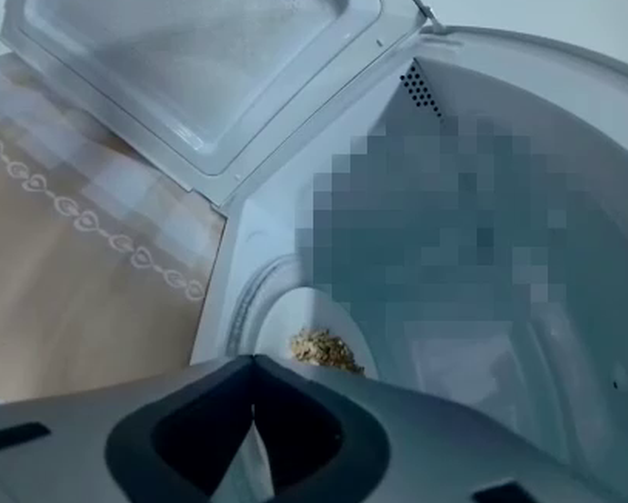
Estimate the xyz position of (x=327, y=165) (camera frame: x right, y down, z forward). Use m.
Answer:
(0.013, -0.071, 0.191)

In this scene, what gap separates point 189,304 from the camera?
0.492ft

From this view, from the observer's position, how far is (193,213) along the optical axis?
0.616 ft

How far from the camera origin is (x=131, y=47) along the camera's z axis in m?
0.115

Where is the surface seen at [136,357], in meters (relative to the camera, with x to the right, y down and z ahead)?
(-0.102, 0.065, 0.106)

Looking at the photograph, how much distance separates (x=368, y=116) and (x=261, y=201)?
0.112 meters

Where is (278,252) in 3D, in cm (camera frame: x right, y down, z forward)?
(-2.9, 0.1, 19.4)

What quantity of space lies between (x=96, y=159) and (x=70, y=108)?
0.069 m

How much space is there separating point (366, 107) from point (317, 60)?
4.9 centimetres

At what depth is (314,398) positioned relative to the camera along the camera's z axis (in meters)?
0.070

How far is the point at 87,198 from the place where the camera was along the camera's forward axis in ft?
0.368

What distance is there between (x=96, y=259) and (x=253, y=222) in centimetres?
12.2

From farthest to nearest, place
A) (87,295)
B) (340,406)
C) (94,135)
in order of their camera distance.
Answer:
(94,135), (87,295), (340,406)

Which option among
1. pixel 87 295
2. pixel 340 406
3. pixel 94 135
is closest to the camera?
pixel 340 406

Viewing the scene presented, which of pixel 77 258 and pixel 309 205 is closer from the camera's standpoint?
pixel 77 258

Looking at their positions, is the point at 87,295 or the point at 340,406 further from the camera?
the point at 87,295

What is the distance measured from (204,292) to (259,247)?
56 millimetres

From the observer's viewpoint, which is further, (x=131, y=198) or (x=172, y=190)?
(x=172, y=190)

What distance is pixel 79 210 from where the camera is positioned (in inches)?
4.15

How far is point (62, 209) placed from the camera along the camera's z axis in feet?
0.313

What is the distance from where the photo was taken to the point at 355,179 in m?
0.202

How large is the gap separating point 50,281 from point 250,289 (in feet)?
0.420

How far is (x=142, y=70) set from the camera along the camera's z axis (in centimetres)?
12.9
